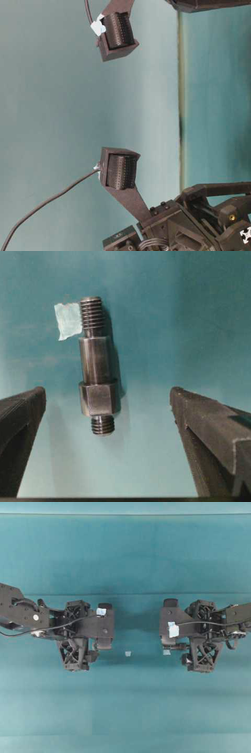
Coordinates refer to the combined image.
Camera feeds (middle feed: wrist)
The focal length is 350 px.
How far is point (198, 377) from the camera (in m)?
0.182
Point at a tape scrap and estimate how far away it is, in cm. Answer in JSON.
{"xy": [67, 320], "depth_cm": 17.3}
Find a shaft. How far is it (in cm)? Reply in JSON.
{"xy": [96, 366], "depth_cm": 16.6}
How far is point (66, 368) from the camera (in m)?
0.179
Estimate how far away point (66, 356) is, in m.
0.177
